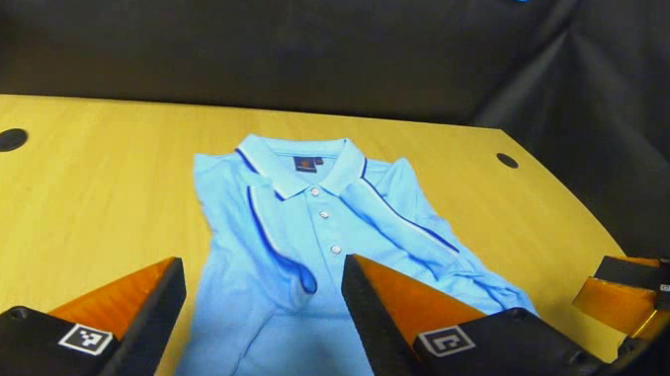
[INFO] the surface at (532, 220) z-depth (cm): 41.5
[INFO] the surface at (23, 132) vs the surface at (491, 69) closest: surface at (23, 132)
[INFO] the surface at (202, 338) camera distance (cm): 17.8
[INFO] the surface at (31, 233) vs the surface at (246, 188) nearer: surface at (31, 233)
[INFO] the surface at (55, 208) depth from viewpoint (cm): 20.6
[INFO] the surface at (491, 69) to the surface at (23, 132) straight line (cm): 81.5
